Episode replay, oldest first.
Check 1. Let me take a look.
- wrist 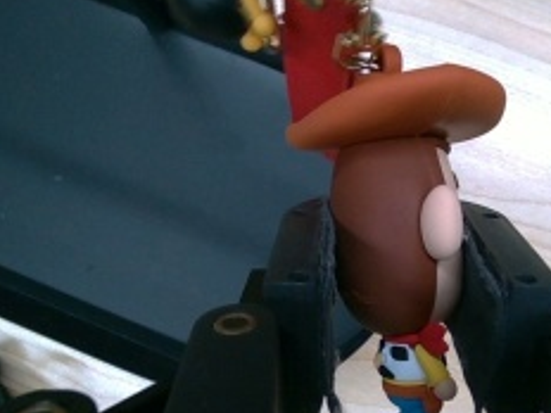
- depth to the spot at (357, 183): 9.2 centimetres
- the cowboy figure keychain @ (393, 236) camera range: 8.7 centimetres
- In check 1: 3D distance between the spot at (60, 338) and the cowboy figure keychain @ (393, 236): 21.0 centimetres
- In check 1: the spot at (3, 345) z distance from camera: 25.8 centimetres
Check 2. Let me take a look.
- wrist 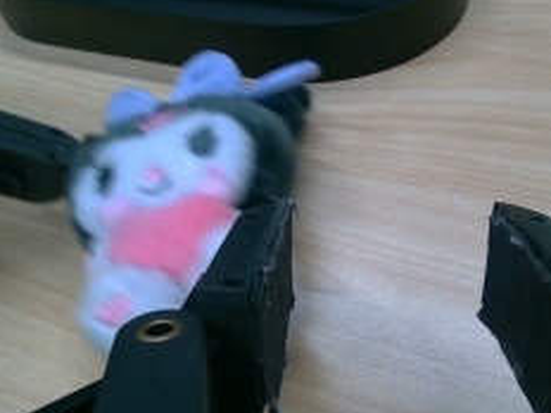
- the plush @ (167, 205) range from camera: 13.1 centimetres
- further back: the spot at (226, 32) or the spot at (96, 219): the spot at (226, 32)
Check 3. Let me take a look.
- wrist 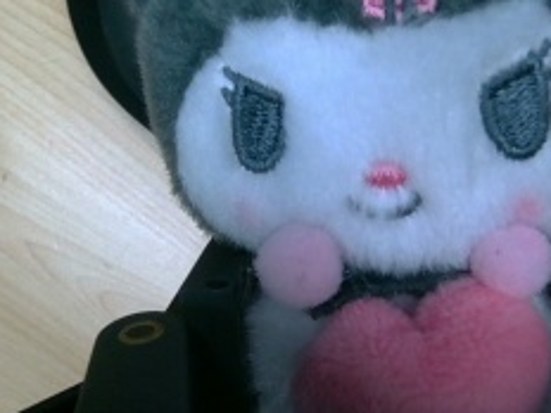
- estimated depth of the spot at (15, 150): 28.7 centimetres
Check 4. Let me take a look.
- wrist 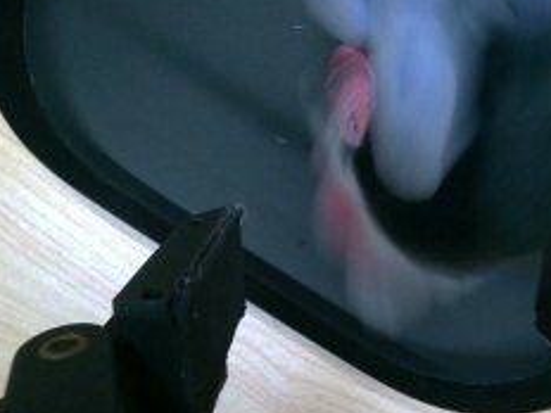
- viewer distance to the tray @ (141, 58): 23.4 centimetres
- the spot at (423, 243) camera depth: 21.4 centimetres
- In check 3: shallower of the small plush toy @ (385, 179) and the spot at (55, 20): the small plush toy @ (385, 179)
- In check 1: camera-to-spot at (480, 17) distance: 23.1 centimetres
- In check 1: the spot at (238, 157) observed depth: 24.3 centimetres
